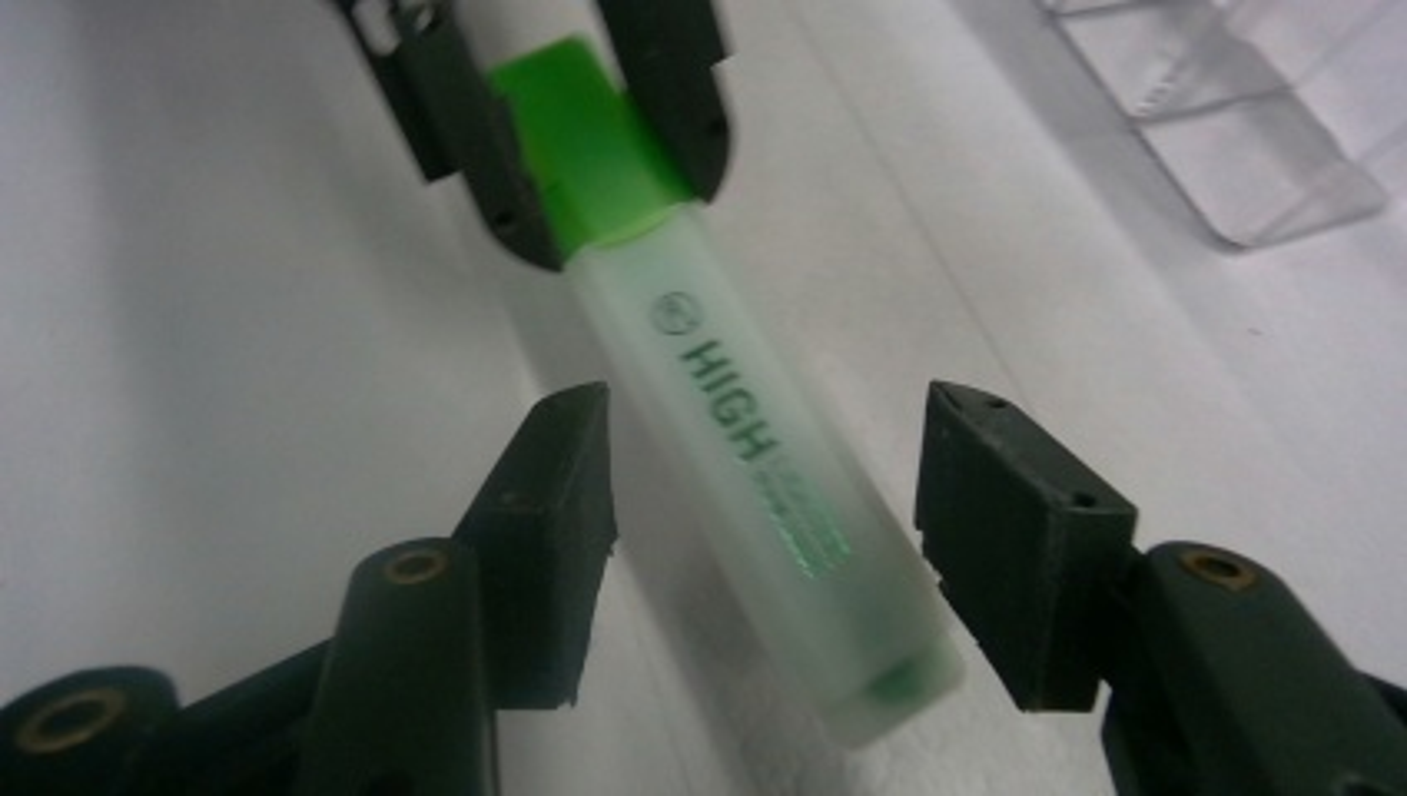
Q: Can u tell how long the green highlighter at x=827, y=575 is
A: Maybe 12.2 centimeters.
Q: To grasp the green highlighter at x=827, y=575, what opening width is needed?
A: Close to 2.1 centimeters.
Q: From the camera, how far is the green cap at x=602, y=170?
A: Its depth is about 11.7 centimeters.
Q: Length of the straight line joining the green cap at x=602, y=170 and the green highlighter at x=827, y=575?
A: Somewhere around 7.2 centimeters.
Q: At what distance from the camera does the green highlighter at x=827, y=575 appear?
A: Close to 10.3 centimeters.
